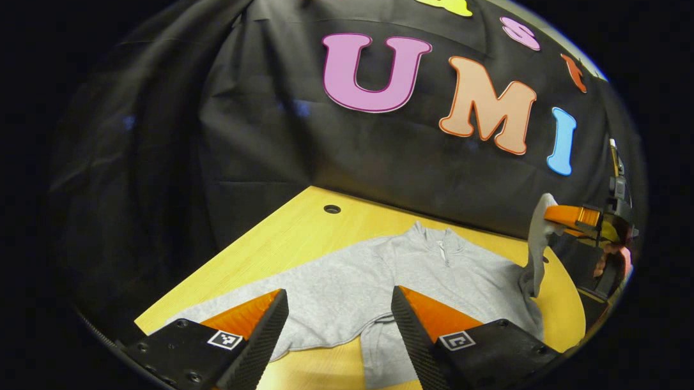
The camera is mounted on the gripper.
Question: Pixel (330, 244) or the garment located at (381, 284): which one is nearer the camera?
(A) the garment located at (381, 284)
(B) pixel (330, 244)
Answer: A

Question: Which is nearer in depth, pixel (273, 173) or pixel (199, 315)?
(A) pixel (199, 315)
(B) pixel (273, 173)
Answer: A

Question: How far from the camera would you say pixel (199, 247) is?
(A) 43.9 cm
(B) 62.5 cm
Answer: B

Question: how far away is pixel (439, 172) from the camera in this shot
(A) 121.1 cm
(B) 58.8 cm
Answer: B

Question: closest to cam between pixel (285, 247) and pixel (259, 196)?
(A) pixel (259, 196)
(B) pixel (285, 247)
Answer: B

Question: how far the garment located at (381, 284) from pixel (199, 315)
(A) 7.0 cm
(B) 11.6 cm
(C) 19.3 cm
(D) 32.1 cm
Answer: D

